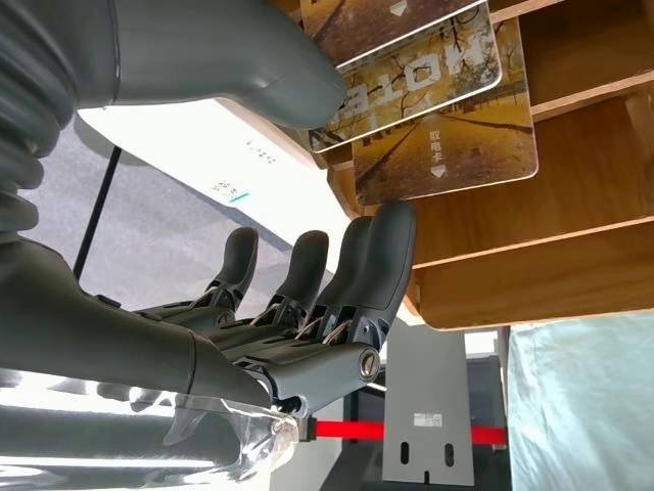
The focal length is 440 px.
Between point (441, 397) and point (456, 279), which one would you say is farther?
point (441, 397)

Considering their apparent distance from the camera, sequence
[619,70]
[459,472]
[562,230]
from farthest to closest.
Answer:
[459,472] > [562,230] > [619,70]

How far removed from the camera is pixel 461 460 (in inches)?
37.52

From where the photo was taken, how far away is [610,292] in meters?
0.161

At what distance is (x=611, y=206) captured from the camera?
147 mm

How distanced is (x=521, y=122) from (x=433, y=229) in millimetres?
63

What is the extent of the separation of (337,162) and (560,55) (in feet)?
0.248

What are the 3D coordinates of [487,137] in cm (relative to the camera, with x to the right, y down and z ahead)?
(4.7, -3.2, 12.8)

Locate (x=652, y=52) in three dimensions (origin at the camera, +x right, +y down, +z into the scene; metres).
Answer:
(0.084, -0.050, 0.112)

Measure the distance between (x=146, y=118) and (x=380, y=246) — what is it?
166mm

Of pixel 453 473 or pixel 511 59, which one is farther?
pixel 453 473

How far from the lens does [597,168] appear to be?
6.09 inches

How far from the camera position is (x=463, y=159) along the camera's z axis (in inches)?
5.20

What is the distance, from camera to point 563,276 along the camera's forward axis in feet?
0.562

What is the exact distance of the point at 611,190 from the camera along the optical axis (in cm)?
14.9

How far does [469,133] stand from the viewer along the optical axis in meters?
0.131

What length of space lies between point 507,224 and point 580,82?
0.188 feet
